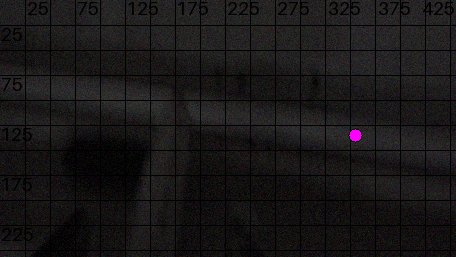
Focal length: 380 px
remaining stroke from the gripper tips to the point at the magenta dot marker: 4.7 cm
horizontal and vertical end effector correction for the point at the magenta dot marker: 7.5 cm to the right and 0.1 cm up
